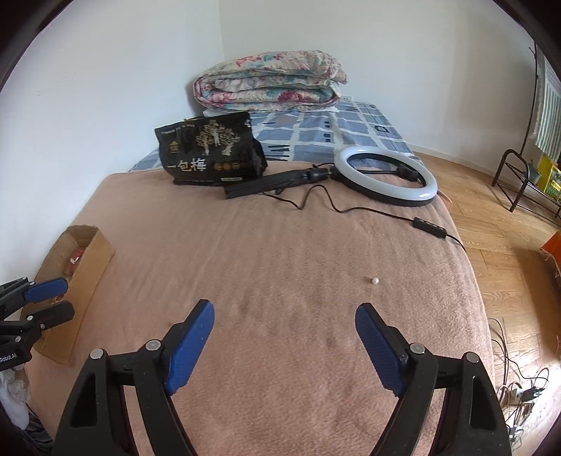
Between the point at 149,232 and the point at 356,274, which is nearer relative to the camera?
the point at 356,274

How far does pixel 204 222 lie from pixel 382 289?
0.991ft

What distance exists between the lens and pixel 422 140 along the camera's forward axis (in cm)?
120.8

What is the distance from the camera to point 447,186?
98.9 centimetres

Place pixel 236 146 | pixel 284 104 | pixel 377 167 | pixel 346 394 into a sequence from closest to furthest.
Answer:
pixel 346 394 < pixel 236 146 < pixel 377 167 < pixel 284 104

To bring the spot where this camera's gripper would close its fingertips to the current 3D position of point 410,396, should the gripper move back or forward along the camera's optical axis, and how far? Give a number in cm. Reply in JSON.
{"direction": "back", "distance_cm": 8.3}

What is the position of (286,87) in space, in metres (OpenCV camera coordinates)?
(0.020, -0.746, 0.835)

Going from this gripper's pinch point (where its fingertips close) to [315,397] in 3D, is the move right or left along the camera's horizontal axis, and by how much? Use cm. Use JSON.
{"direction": "right", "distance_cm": 3.2}

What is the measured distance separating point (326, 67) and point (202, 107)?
0.727 metres

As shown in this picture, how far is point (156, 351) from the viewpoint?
0.065 m

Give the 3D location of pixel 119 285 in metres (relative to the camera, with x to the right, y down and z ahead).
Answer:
(-0.266, 0.068, 0.275)

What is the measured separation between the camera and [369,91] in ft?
3.524

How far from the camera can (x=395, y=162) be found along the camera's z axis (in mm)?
493

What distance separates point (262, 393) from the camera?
181 millimetres

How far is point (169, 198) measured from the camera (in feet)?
1.403

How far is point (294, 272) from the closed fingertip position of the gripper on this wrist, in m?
0.153

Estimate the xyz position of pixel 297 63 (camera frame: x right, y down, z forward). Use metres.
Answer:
(0.065, -0.779, 0.692)

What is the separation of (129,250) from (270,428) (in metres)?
0.364

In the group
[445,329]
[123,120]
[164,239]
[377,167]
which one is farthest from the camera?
[123,120]

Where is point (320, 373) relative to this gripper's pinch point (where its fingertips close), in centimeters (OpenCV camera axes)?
(3.8, 9.8, 6.3)

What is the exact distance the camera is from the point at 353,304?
9.59 inches

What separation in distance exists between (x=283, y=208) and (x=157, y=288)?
0.806ft

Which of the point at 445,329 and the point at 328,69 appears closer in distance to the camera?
the point at 445,329

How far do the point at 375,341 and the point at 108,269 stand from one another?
0.419 metres

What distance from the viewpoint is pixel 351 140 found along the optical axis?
618mm

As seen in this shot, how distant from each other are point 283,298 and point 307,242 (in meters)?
0.097

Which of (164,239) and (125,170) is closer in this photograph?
(164,239)
